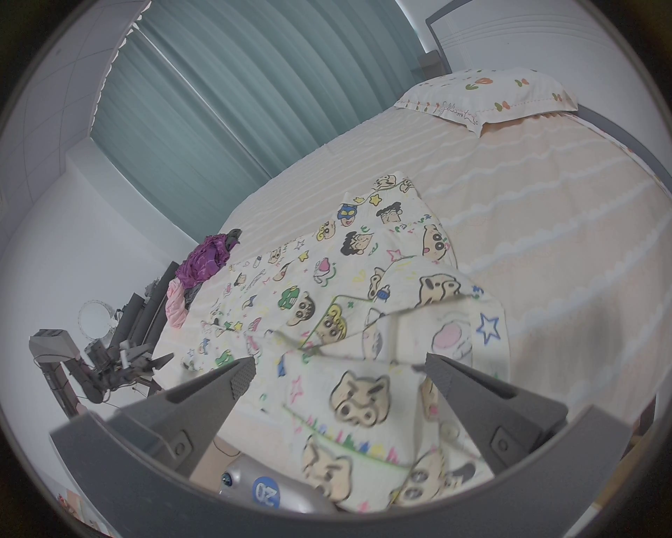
<question>What's farther from the viewpoint: the spot at (260, 115) or the spot at (421, 388)?</question>
<answer>The spot at (260, 115) is more distant.</answer>
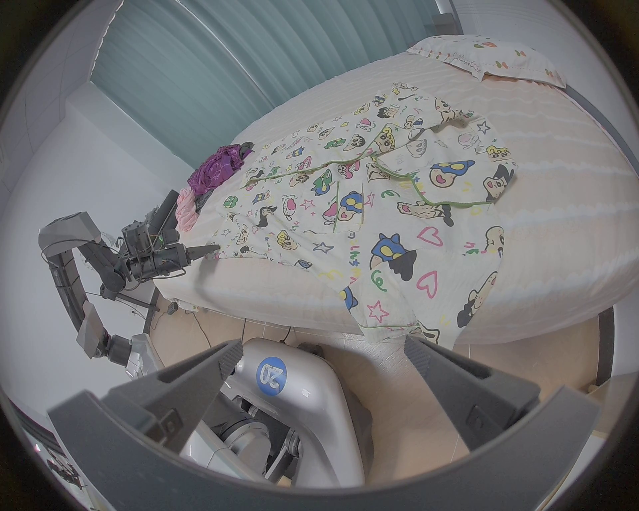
<question>What's farther from the viewpoint: the spot at (462, 199) or the spot at (354, 209)?</question>
<answer>The spot at (354, 209) is more distant.</answer>
